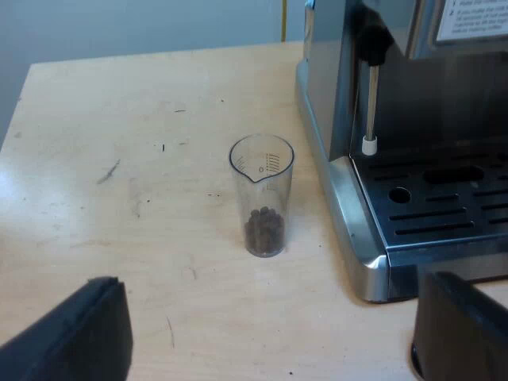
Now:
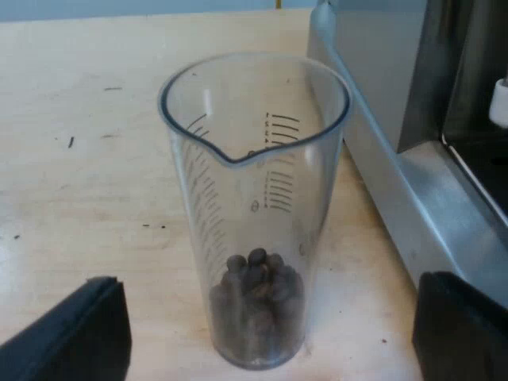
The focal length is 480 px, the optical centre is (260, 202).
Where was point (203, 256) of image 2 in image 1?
[243, 211]
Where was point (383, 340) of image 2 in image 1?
[320, 246]
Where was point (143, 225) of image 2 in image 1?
[208, 195]
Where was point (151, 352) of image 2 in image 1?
[219, 251]
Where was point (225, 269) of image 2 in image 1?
[250, 215]
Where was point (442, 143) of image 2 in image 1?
[349, 157]
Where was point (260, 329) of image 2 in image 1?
[265, 239]
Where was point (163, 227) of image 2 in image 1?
[218, 195]
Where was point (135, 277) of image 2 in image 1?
[208, 220]
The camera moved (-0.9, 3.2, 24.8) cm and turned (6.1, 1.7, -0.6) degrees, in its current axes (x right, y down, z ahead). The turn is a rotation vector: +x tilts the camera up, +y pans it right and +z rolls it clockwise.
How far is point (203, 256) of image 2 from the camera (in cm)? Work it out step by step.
Match in image 1: (243, 211)
Lens distortion: small
Without the rotation = (243, 211) rotated by (-6.1, -1.7, 0.6) degrees = (228, 262)
Disparity in x = 228 − 203 = 25 px
Pixels from centre = 228 − 260 = -32 px
Depth = (focal length × move right − pixels from centre × move ahead) / disparity = (480 × (-0.9) − (-32) × 24.8) / 25 = (-432 − (-793.6)) / 25 = 361.6 / 25 = 14.5 cm
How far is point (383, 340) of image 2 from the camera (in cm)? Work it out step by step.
Match in image 1: (320, 246)
Lens distortion: small
Without the rotation = (320, 246) rotated by (-6.1, -1.7, 0.6) degrees = (306, 299)
Disparity in x = 306 − 383 = -77 px
Pixels from centre = 306 − 260 = 46 px
Depth = (focal length × move right − pixels from centre × move ahead) / disparity = (480 × (-0.9) − 46 × 24.8) / (-77) = (-432 − 1140.8) / (-77) = -1572.8 / (-77) = 20.4 cm
